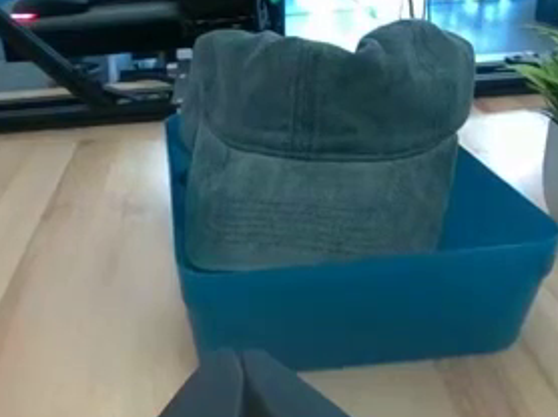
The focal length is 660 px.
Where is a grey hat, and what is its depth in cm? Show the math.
Location: (320, 125)
Edge pixels: (192, 152), (455, 138)
Span in pixels = √((455 − 192)² + (152 − 138)²) = 263 px
Real span ≈ 15.2 cm
Distance from the camera = focal length × real span ÷ span in pixels = 660 × 15.2 ÷ 263 = 38.1 cm
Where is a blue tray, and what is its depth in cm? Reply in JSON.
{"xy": [436, 303], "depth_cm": 30.9}
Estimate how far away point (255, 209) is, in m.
0.356
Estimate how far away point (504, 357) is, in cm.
32.8
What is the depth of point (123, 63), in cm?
103.0
